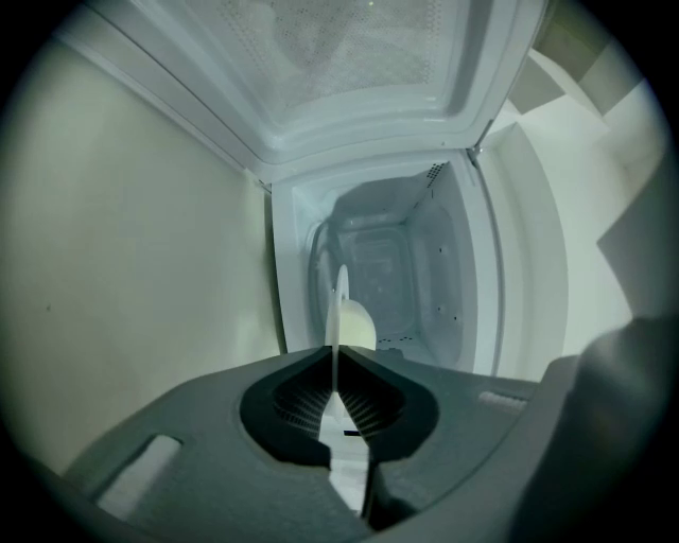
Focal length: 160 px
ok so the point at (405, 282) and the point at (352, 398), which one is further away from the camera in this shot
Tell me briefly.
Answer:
The more distant is the point at (405, 282).
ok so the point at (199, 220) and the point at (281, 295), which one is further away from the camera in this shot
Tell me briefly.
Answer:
The more distant is the point at (281, 295).
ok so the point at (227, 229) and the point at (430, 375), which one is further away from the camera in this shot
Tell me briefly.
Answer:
The more distant is the point at (227, 229).
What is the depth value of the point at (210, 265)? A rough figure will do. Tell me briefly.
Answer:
107 mm or so.
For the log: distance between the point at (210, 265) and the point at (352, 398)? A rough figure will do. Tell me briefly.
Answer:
About 142 mm, straight-line.
